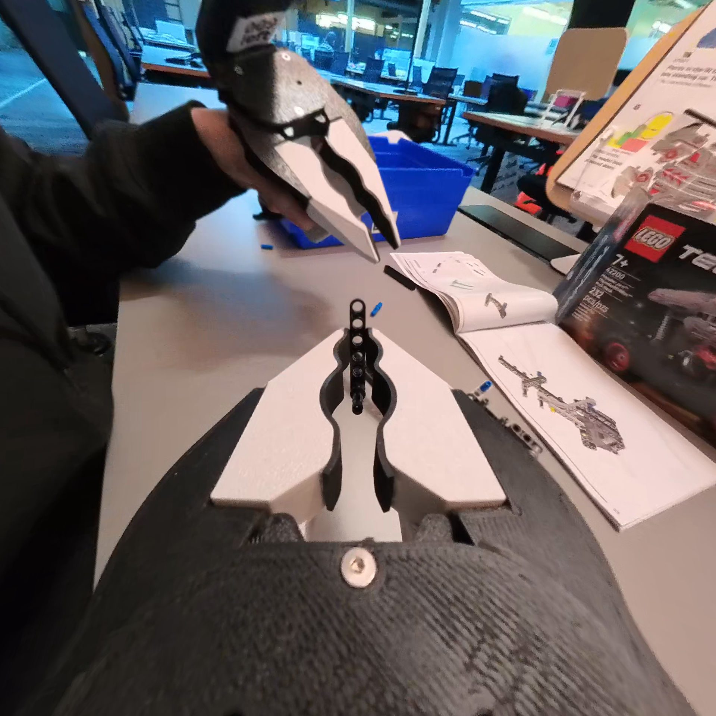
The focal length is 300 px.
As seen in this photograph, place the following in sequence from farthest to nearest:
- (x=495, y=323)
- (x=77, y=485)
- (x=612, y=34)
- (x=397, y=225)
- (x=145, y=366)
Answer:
(x=612, y=34) → (x=397, y=225) → (x=495, y=323) → (x=145, y=366) → (x=77, y=485)

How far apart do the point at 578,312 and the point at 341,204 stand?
281 millimetres

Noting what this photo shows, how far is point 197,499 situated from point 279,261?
36.5cm

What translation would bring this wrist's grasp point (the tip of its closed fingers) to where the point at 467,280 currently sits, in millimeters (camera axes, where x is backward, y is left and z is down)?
(-247, -145, -88)

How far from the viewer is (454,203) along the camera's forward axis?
0.475 metres

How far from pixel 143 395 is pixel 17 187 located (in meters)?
0.210

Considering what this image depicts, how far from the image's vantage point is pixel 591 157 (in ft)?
1.298

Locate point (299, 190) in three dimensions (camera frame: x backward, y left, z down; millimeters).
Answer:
(-205, 40, -114)

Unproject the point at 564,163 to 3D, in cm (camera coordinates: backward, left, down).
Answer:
(-42.6, -29.2, -27.6)

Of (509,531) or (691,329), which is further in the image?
(691,329)

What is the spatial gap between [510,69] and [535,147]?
4.584 meters

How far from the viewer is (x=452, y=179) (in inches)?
17.23

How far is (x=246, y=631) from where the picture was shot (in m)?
0.043

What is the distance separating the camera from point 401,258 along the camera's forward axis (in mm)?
431

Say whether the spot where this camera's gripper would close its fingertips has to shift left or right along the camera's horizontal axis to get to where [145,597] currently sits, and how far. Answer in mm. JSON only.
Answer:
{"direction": "left", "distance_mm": 35}

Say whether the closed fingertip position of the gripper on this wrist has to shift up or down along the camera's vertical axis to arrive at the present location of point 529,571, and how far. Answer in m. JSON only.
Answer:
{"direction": "down", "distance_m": 0.049}

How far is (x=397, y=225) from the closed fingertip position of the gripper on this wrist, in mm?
367

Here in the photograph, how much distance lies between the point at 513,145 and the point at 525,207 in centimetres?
76.6

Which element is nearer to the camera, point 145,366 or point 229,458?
point 229,458

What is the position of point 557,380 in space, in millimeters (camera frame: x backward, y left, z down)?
(-286, -190, 22)

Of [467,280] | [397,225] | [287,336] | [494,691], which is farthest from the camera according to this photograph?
[397,225]

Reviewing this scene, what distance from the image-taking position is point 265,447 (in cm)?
7.5

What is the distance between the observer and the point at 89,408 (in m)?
0.184

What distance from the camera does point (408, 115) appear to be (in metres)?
3.202

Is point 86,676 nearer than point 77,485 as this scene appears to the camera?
Yes

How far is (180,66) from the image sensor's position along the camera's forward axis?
2.046 m

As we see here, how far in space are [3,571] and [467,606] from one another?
0.191m
